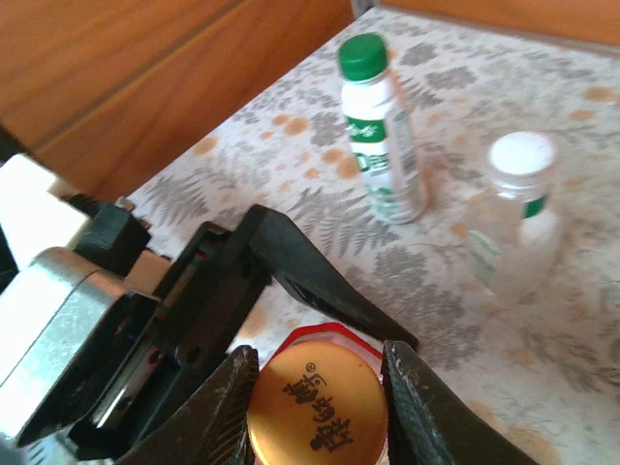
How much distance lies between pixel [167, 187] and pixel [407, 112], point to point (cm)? approx. 44.6 cm
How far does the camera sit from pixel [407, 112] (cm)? approx. 33.1 cm
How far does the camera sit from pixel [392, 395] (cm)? approx. 8.1 cm
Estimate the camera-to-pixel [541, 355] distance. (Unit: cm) approx. 31.1 cm
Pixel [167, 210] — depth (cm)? approx. 59.6 cm
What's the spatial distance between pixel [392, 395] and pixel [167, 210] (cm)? approx. 57.5 cm
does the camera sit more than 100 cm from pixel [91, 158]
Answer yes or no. no
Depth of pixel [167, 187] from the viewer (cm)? approx. 63.3 cm
